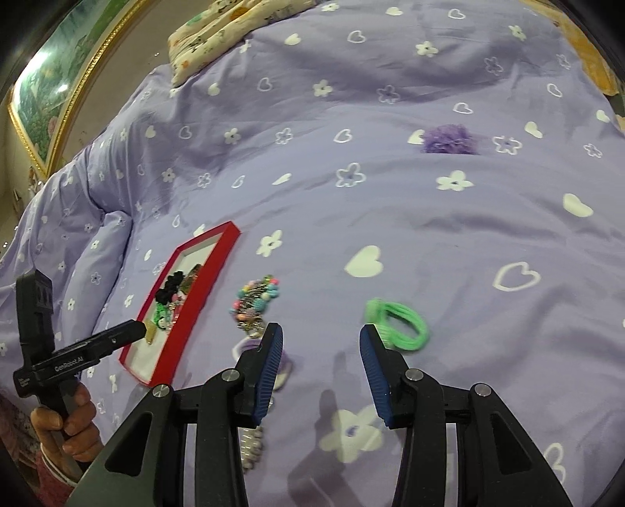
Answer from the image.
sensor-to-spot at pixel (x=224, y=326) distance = 0.260 m
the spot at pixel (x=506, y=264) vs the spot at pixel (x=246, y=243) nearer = the spot at pixel (x=506, y=264)
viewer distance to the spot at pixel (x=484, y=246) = 0.169 m
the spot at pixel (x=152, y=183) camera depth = 0.583 m
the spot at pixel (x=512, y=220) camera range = 0.163 m
